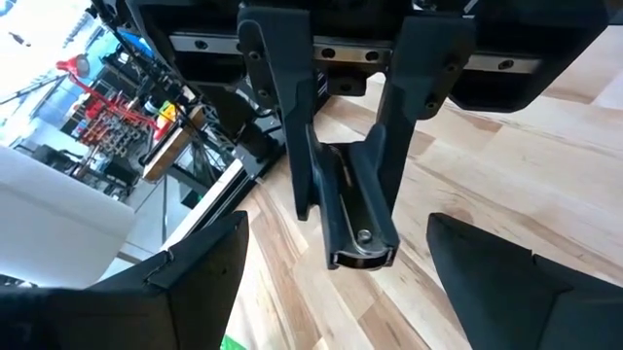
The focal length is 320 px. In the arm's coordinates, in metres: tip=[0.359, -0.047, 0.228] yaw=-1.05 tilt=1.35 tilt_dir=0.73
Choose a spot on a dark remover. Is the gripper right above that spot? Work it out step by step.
Dark remover: at (355, 220)
Going straight down, the gripper lands at: (342, 233)
Error right in the picture ≈ 0.010 m
Error up in the picture ≈ -0.005 m, ignoring height (the point only appears above the landing spot because of the viewpoint)
Picture right, in the arm's axes = (cos(yaw), sin(yaw)) = (cos(-1.05), sin(-1.05)) = (0.498, -0.867)
Picture up, in the arm's axes = (-sin(yaw), cos(yaw)) = (0.867, 0.498)
Move = error right · picture right + error up · picture up = 0.010 · (0.498, -0.867) + (-0.005) · (0.867, 0.498) = (0.001, -0.011) m
New position = tip + move = (0.359, -0.047) + (0.001, -0.011) = (0.360, -0.058) m
Distance to move = √(0.001² + (-0.011)²) = 0.011 m
Lined up (within 0.02 m)? 0.011 < 0.02, so yes
